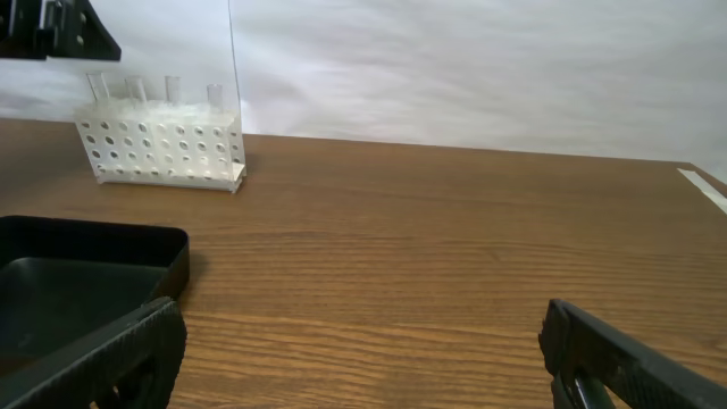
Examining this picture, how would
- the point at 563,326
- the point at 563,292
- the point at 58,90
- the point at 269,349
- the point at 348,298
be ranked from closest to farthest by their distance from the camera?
the point at 563,326 < the point at 269,349 < the point at 348,298 < the point at 563,292 < the point at 58,90

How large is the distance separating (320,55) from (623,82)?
1.509ft

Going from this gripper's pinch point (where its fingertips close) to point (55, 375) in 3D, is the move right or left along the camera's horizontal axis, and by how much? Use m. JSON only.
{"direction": "left", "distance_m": 0.051}

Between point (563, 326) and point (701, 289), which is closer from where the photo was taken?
point (563, 326)

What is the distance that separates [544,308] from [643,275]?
0.137 metres

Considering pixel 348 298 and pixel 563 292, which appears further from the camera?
pixel 563 292

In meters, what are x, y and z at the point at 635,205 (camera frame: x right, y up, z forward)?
(0.371, 0.004, 0.502)

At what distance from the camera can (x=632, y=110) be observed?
0.584 metres

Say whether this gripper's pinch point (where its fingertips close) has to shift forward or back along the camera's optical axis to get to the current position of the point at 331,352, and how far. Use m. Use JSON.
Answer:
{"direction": "forward", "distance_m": 0.184}

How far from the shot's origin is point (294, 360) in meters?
0.274

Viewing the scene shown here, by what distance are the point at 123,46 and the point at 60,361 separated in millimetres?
635

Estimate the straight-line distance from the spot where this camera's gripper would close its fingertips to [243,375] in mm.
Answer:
205

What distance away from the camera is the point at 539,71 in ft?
1.819

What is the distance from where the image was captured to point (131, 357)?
76mm

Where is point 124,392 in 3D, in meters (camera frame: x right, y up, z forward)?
(-0.050, -0.038, 0.076)

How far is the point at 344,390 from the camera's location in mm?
257

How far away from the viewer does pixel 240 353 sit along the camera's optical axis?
0.275m

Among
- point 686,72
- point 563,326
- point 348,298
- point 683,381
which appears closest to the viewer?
point 683,381

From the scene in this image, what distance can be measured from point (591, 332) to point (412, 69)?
537mm

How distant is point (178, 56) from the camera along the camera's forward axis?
1.820ft

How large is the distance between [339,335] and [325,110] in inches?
15.75

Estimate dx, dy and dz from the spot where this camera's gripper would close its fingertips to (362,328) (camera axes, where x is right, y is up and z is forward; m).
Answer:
(-0.001, -0.069, 0.204)

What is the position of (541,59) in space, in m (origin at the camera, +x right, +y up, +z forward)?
(0.262, 0.220, 0.545)

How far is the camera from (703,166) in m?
0.636

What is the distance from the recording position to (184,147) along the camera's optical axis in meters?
0.436

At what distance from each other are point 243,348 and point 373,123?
42.4 cm

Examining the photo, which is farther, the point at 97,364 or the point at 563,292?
the point at 563,292
